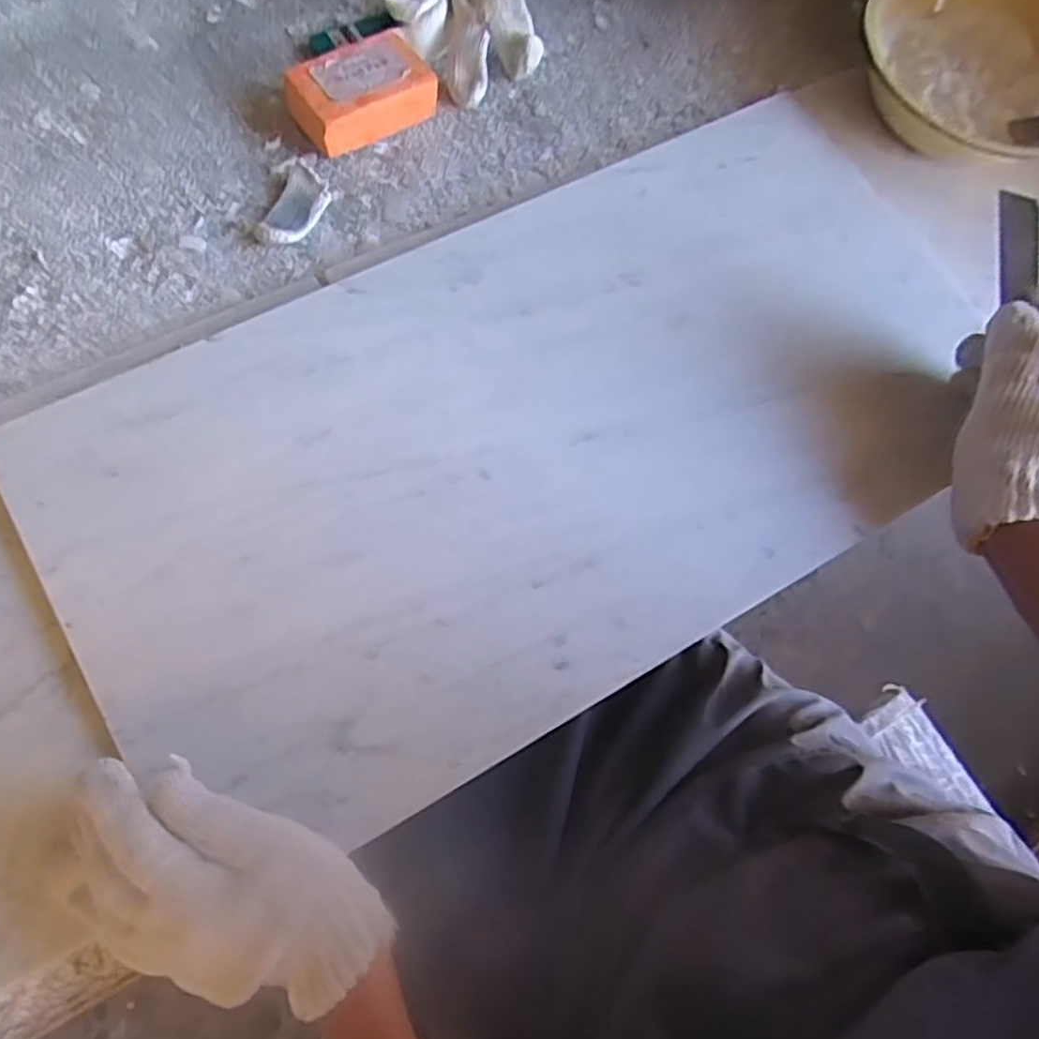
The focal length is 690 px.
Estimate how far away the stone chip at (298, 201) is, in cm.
47.7
